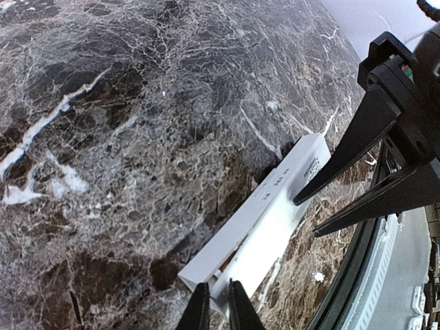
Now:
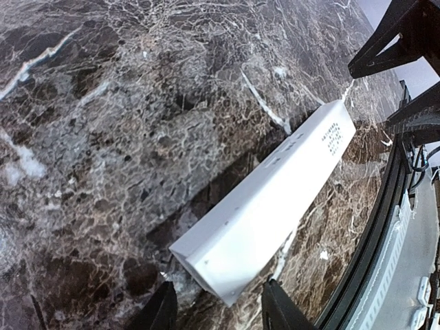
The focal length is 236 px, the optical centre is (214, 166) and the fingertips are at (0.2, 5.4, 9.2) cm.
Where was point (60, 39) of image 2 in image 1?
[94, 77]
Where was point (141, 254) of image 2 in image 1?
[164, 255]
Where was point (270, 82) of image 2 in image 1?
[264, 115]
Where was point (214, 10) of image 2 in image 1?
[217, 53]
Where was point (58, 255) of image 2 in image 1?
[97, 256]
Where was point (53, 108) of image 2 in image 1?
[93, 136]
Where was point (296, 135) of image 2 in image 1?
[283, 168]
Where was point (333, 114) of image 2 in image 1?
[313, 148]
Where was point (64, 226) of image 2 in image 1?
[103, 232]
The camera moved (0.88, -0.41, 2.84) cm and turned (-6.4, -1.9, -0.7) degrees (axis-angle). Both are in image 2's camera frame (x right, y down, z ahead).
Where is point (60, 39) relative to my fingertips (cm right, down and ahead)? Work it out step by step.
In image 1: (94, 77)
Lens distortion: too large to triangulate
Estimated depth ≈ 8.5 cm
Right of the camera ≈ -7.3 cm
Down from the camera ≈ -6.0 cm
Offset = (right, down, depth) − fingertips = (-7.3, -6.0, 8.5) − (0.2, 5.4, 9.2) = (-7.5, -11.4, -0.7) cm
Between the fingers? no
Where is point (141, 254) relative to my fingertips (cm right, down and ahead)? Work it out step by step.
In image 1: (164, 255)
Lens distortion: large, but it mostly cancels out here
With the camera's turn undone = (164, 255) rotated by (6.4, 1.9, 0.7) degrees = (173, 225)
Shift in x = 173 − 141 = 32 px
Pixels from centre = 173 − 214 = -41 px
Depth = (focal length × move right − pixels from centre × move ahead) ÷ shift = (236 × 0.88 − (-41) × 2.84) ÷ 32 = (207.68 − (-116.44)) ÷ 32 = 324.12 ÷ 32 = 10.1 cm
Right of the camera ≈ -3.4 cm
Down from the camera ≈ 4.1 cm
Offset = (right, down, depth) − fingertips = (-3.4, 4.1, 10.1) − (0.2, 5.4, 9.2) = (-3.6, -1.3, 0.9) cm
Between the fingers? maybe
